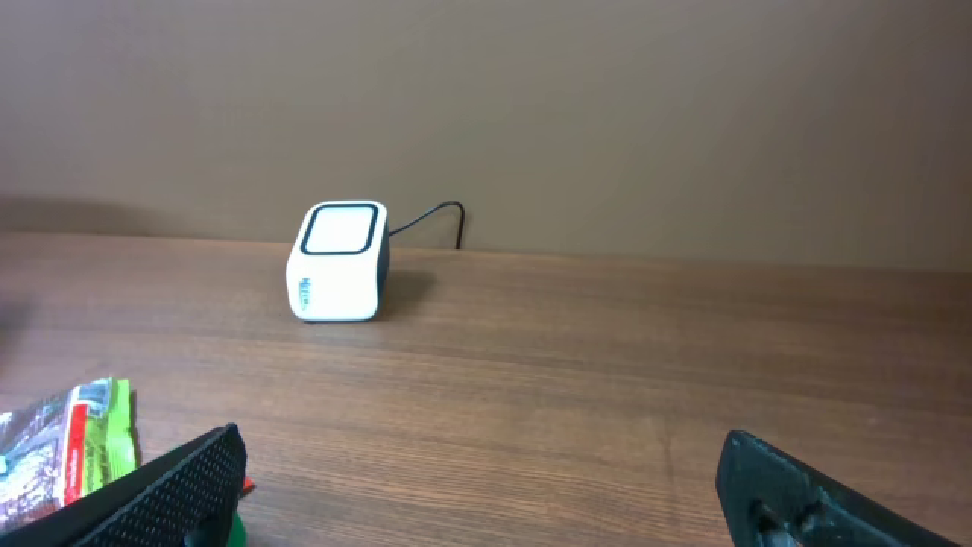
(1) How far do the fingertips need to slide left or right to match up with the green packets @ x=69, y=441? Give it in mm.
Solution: 268 mm left.
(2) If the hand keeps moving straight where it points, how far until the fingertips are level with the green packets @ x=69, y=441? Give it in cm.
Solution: ~16.8 cm.
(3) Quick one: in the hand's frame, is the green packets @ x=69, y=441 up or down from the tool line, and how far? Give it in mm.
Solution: 160 mm down.
